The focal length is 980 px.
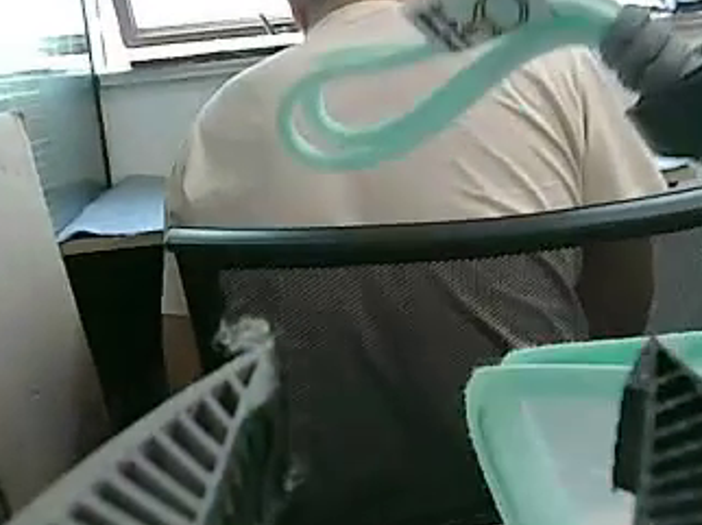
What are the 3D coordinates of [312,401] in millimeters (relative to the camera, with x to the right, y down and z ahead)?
(-32, 116, 833)

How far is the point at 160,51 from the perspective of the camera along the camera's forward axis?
2497 mm

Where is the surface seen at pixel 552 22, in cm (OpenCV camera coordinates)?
(4.2, -5.0, 20.3)

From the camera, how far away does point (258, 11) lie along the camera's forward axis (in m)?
2.474

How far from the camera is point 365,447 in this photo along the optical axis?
0.837 m

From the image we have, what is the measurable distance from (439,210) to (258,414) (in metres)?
0.813

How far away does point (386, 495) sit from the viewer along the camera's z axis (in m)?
0.854

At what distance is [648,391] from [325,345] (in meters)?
0.696

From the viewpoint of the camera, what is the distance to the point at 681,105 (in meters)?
0.179

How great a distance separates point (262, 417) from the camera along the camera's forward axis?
4.67 inches

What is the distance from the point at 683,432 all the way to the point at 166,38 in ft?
8.231

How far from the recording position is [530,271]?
2.515 feet

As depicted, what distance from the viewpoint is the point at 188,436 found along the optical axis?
4.42 inches

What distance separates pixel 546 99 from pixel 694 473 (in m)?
0.863
